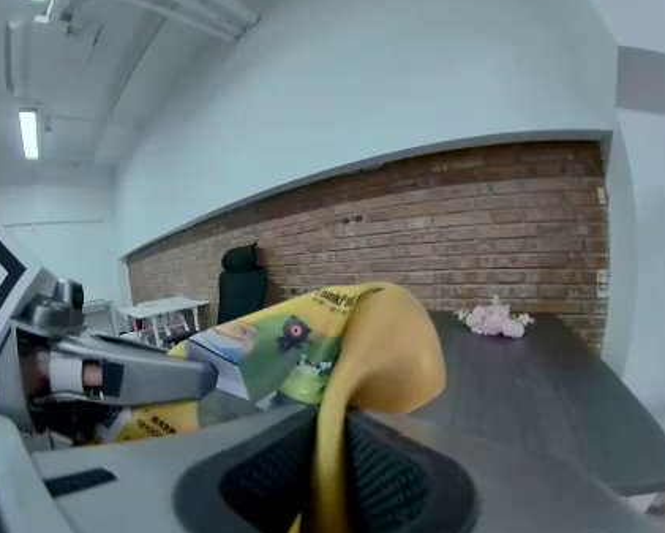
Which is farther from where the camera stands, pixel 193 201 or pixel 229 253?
pixel 193 201

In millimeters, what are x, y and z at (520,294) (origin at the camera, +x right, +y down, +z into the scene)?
(740, 100, 786)

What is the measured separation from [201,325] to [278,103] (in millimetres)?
1857

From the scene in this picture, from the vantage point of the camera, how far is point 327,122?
1034mm

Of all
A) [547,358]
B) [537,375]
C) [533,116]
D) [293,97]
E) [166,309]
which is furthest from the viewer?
[166,309]

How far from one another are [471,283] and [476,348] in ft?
1.35

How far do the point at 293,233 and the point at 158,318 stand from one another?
4.199 ft

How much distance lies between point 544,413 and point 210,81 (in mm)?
2499

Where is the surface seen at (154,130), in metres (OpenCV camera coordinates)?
(-2.001, -1.567, 2.159)

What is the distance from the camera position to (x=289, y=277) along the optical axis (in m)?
1.38

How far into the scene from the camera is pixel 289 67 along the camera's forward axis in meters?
1.13

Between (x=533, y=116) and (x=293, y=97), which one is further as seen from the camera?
(x=293, y=97)

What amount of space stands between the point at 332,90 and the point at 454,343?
1178 millimetres

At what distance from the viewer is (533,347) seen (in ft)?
1.63

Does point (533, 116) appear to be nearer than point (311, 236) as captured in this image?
Yes

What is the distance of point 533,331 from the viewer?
1.955ft

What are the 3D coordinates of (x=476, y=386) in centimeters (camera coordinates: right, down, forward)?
(27.9, 22.9, 38.3)

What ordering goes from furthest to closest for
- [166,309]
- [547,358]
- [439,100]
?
[166,309] → [439,100] → [547,358]

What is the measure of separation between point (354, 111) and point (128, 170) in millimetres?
3550

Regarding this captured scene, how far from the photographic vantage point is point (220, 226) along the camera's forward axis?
172.5 cm

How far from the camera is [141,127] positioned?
244.1cm

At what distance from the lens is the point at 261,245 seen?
4.908 ft

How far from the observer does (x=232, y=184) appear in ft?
4.62
